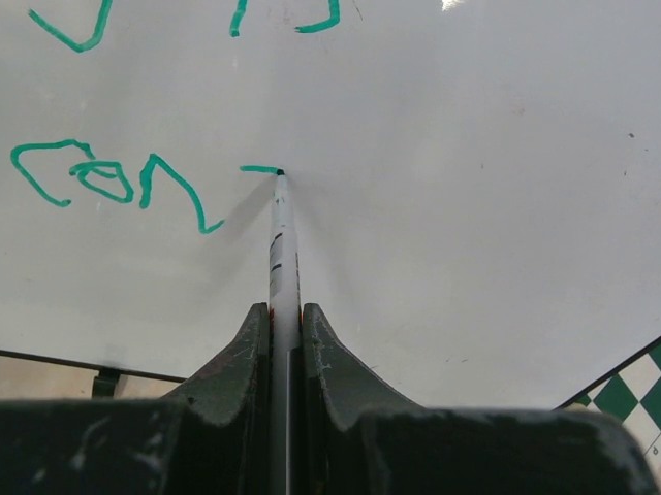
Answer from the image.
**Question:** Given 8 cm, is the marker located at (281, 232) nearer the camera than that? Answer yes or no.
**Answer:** No

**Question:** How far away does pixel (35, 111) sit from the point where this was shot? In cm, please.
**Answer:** ~15.7 cm

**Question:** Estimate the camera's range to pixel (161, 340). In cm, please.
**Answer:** ~25.6 cm

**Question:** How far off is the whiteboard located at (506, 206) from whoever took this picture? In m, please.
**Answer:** ~0.201 m

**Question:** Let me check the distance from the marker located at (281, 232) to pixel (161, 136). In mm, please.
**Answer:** ~60 mm

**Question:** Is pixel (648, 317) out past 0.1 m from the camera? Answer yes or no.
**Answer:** Yes

